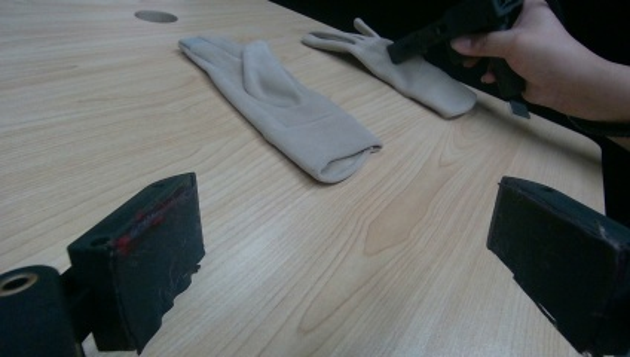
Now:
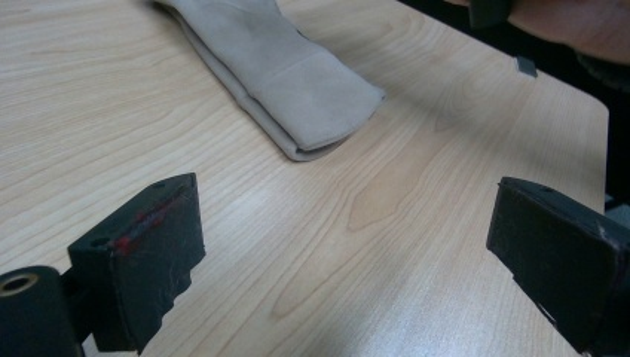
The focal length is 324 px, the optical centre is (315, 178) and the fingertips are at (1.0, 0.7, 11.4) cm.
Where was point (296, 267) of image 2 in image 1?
[319, 286]
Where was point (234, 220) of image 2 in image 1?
[260, 244]
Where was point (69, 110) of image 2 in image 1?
[110, 148]
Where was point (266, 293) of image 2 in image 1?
[293, 310]
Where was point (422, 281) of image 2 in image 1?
[438, 302]
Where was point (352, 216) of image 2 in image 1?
[368, 241]
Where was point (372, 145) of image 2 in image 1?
[382, 178]
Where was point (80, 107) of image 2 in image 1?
[120, 146]
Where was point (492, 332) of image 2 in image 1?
[509, 350]
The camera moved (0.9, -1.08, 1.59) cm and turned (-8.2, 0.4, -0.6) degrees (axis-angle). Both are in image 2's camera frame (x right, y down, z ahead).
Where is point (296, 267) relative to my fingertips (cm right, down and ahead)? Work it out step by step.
Same point in image 1: (319, 286)
Lens distortion: small
With the camera's turn undone = (319, 286) rotated by (8.2, -0.4, 0.6) degrees = (316, 237)
Disparity in y = 237 - 267 = -30 px
Pixels from centre = 237 - 178 = 59 px
Depth = (focal length * move down - pixels from centre * move ahead) / disparity = (324 * (-1.08) - 59 * 1.59) / (-30) = (-349.92 - 93.81) / (-30) = -443.73 / (-30) = 14.8 cm
Right of the camera = (x - centre x) * depth / focal length = (296 - 315) * 14.8 / 324 = -0.9 cm
Down from the camera = (y - centre y) * depth / focal length = (267 - 178) * 14.8 / 324 = 4.1 cm
Offset = (right, down, depth) - fingertips = (-0.9, 4.1, 14.8) - (1.0, 0.7, 11.4) = (-1.9, 3.4, 3.4) cm
If I closed now, would that point be between the fingertips? no
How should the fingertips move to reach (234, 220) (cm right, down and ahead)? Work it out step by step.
Same point in image 1: (260, 244)
Lens distortion: small
With the camera's turn undone = (260, 244) rotated by (8.2, -0.4, 0.6) degrees = (258, 196)
Disparity in x = 258 - 234 = 24 px
Pixels from centre = 258 - 315 = -57 px
Depth = (focal length * move right - pixels from centre * move ahead) / disparity = (324 * 0.9 - (-57) * 1.59) / 24 = (291.6 - (-90.63)) / 24 = 382.23 / 24 = 15.9 cm
Right of the camera = (x - centre x) * depth / focal length = (234 - 315) * 15.9 / 324 = -4.0 cm
Down from the camera = (y - centre y) * depth / focal length = (220 - 178) * 15.9 / 324 = 2.1 cm
Offset = (right, down, depth) - fingertips = (-4.0, 2.1, 15.9) - (1.0, 0.7, 11.4) = (-5.0, 1.4, 4.5) cm
If I closed now, would that point be between the fingertips? no
